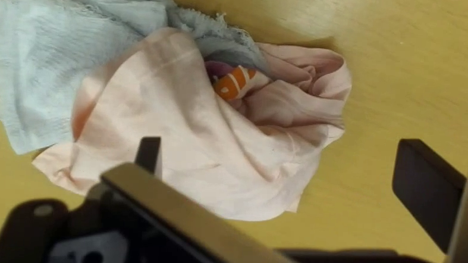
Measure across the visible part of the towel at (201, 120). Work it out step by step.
Physical size ≈ 22.5 cm
Endpoints: (75, 100), (330, 142)
Apparent size = √((330 − 75)² + (142 − 100)²) = 258 px
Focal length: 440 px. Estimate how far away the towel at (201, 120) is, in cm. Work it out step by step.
Depth = focal length × physical size ÷ apparent size = 440 × 22.5 ÷ 258 = 38.4 cm
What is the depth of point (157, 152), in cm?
14.5
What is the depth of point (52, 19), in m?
0.38
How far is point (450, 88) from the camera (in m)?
0.42
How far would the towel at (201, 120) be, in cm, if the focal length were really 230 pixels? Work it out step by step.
Depth = focal length × physical size ÷ apparent size = 230 × 22.5 ÷ 258 = 20.1 cm
